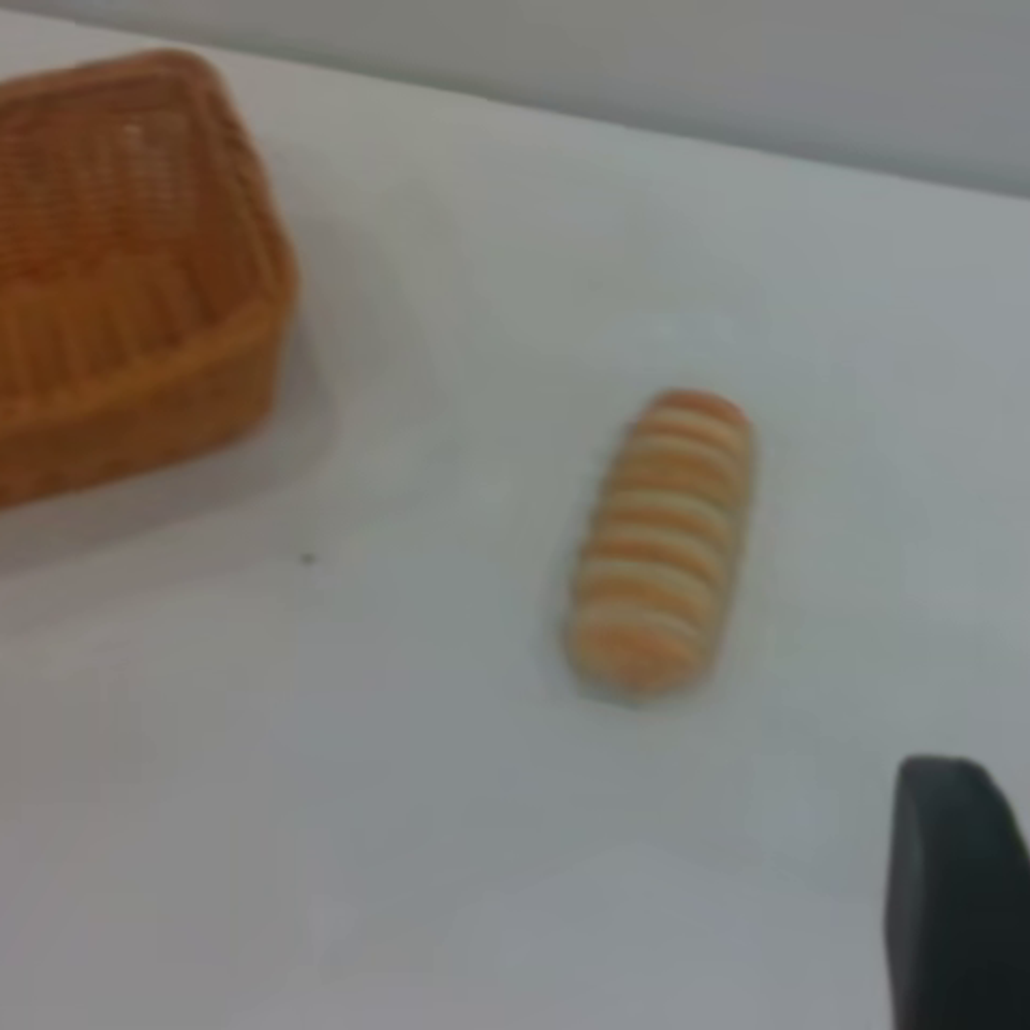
[request] distance from camera to the bread at x=659, y=552?
a) 36 inches
b) 11 inches
c) 65 inches
d) 20 inches
[reply] d)
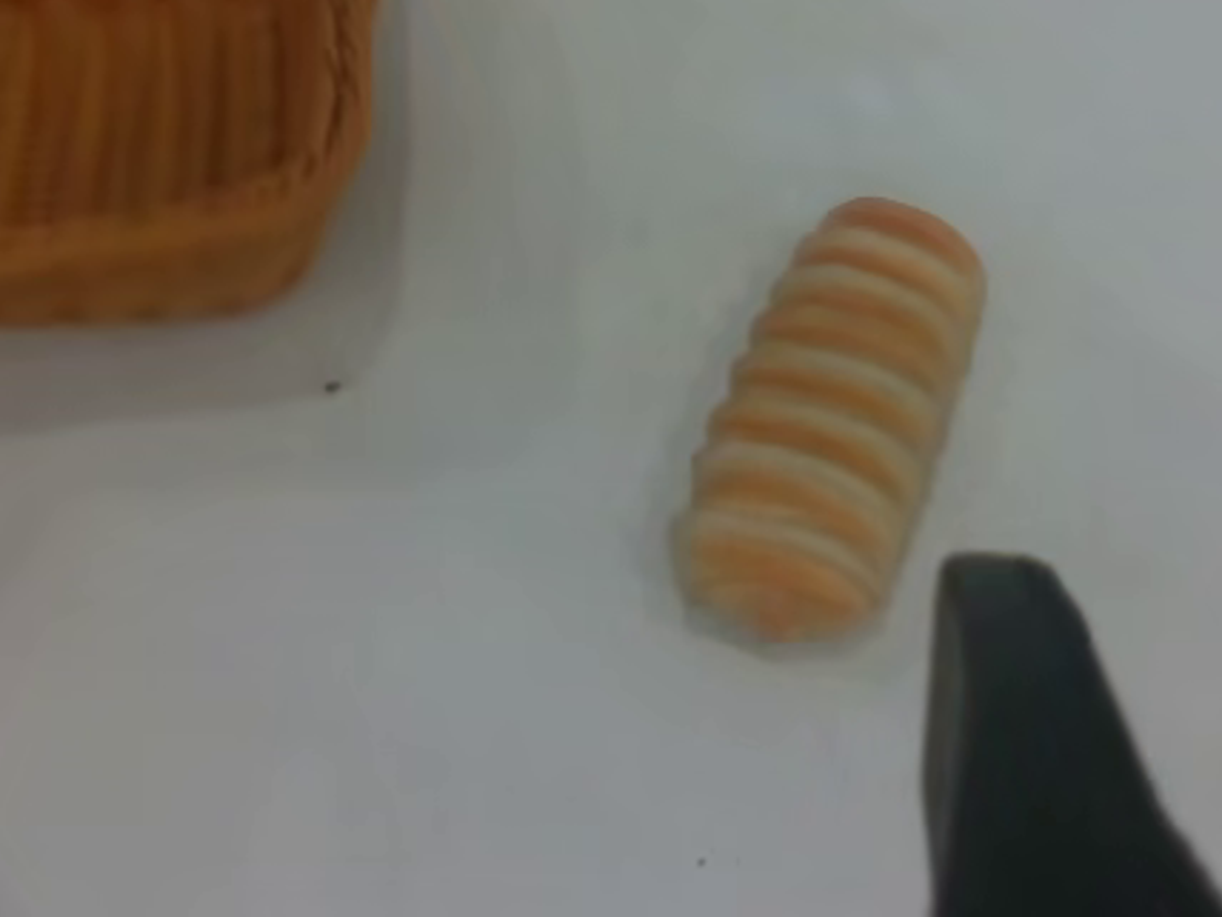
[request] distance from camera to the bread at x=832, y=424?
a) 10 inches
b) 5 inches
c) 37 inches
d) 19 inches
[reply] d)
